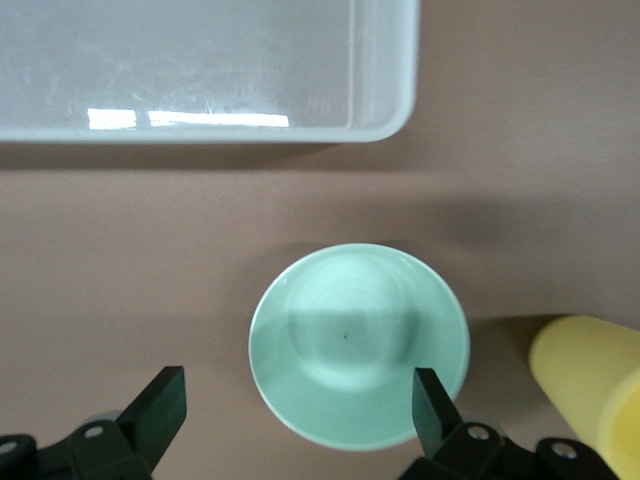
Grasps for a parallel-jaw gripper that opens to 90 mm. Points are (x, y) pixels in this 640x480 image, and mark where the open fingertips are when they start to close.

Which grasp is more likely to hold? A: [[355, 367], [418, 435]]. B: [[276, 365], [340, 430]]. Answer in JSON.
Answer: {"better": "A", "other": "finger_hits_object"}

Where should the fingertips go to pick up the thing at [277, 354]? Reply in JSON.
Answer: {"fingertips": [[287, 435], [331, 359]]}

